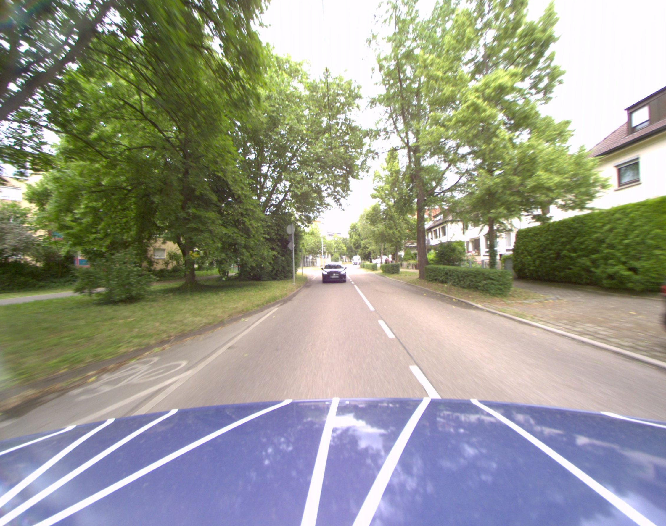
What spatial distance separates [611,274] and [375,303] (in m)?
7.92

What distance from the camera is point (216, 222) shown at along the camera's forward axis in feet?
37.6

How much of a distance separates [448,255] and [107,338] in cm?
1459

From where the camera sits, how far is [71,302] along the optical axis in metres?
10.8

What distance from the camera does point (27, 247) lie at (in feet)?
51.1

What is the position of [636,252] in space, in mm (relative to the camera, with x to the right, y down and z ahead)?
(9383, -325, 8221)

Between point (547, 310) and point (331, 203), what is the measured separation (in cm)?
2133

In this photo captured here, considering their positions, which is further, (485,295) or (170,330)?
(485,295)

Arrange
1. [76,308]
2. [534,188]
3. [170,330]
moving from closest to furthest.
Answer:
1. [170,330]
2. [534,188]
3. [76,308]

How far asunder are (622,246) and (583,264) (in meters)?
1.47

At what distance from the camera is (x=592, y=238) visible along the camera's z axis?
9877 mm

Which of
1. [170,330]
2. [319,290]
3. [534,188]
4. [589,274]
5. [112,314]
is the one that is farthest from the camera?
[319,290]

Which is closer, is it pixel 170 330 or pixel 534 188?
pixel 170 330

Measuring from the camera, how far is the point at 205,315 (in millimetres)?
7768

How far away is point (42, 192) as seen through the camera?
18022 mm

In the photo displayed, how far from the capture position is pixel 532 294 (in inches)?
414

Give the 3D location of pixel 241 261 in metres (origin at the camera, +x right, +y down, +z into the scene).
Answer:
(-4.05, -0.08, 11.90)

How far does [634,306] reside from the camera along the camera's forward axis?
7.51m

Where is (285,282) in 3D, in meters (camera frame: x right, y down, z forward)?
(-3.33, 1.36, 18.63)

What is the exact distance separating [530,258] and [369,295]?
8.22 m

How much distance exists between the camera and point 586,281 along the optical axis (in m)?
10.1

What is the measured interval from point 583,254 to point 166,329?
46.5ft

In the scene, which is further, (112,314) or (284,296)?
(284,296)
